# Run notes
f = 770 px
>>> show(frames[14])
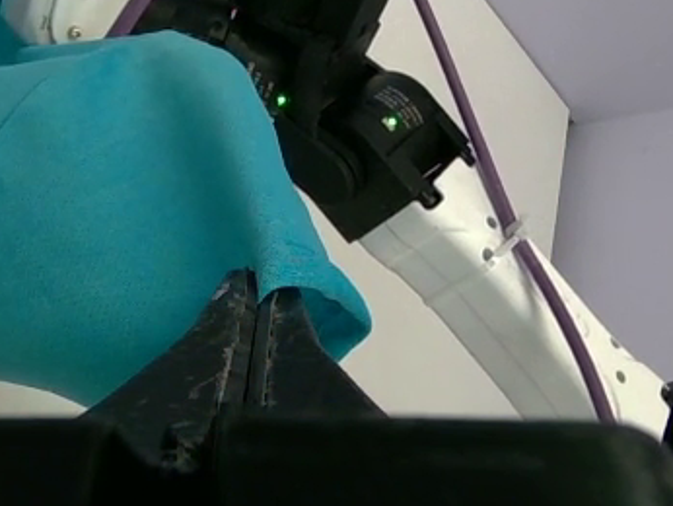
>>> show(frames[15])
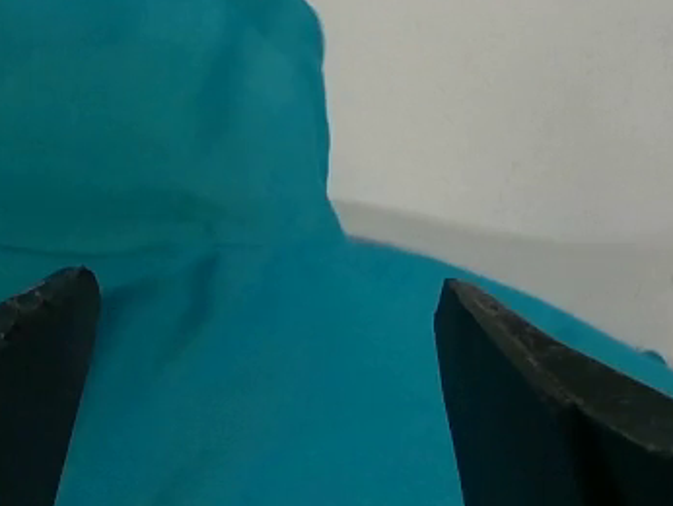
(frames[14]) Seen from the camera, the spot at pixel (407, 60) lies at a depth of 83.1 cm.
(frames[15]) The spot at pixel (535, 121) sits 41.0 cm from the camera.
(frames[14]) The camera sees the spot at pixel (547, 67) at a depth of 108.1 cm.
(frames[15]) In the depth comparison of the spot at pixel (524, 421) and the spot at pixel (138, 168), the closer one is the spot at pixel (524, 421).
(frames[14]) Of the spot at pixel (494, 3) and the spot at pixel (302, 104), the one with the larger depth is the spot at pixel (494, 3).
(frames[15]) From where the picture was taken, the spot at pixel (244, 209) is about 28.1 cm away.
